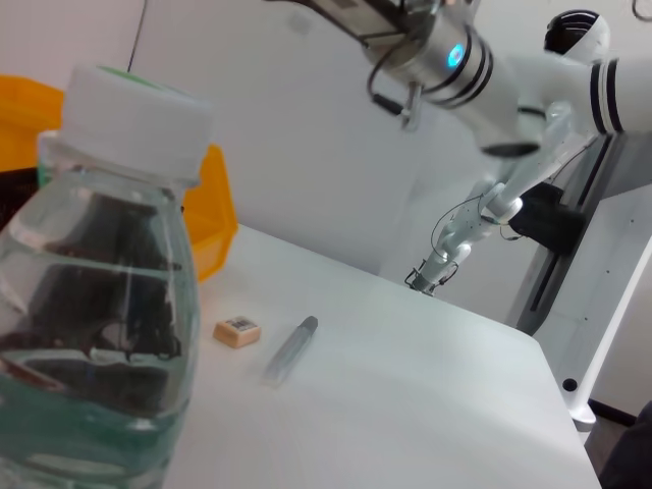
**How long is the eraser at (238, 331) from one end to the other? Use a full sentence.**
The longest side of the eraser at (238, 331) is approximately 3.4 cm.

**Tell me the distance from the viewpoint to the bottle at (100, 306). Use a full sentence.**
The estimated depth of the bottle at (100, 306) from the camera is 13.2 cm.

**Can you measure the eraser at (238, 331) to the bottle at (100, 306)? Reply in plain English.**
Straight-line distance, the eraser at (238, 331) to the bottle at (100, 306): 32.0 cm.

